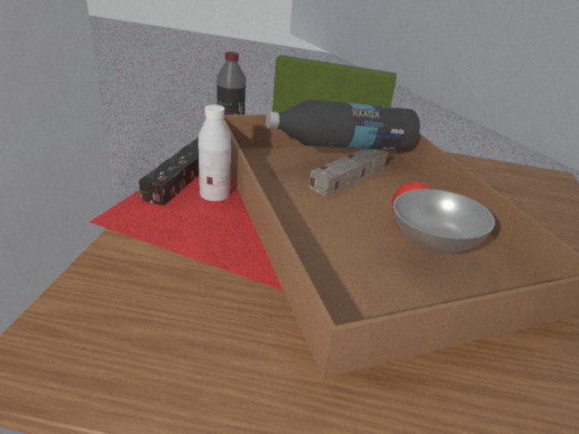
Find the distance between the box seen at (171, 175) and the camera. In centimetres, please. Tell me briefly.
Its depth is about 78.2 cm.
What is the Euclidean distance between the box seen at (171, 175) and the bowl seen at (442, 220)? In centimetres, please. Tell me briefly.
Roughly 45.4 cm in a straight line.
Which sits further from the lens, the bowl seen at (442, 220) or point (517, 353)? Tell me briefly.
The bowl seen at (442, 220).
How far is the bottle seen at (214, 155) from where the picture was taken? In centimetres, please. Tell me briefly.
75.4 cm, roughly.
